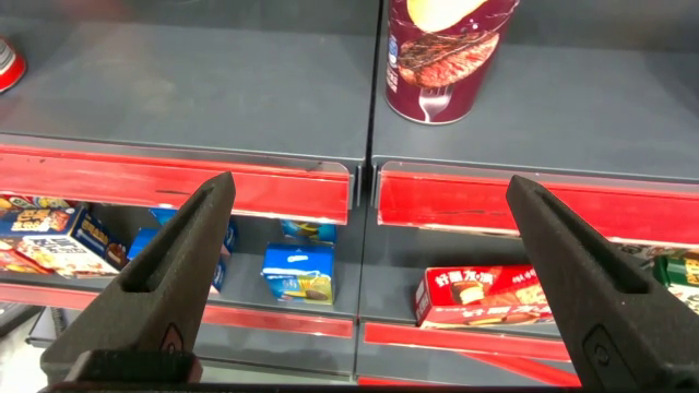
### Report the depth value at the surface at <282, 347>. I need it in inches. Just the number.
33.3

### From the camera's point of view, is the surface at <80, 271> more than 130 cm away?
No.

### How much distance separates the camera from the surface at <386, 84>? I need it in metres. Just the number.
0.252

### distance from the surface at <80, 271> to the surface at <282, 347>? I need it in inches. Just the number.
17.9

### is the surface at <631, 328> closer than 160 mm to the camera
Yes.

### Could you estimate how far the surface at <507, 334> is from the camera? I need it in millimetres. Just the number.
542

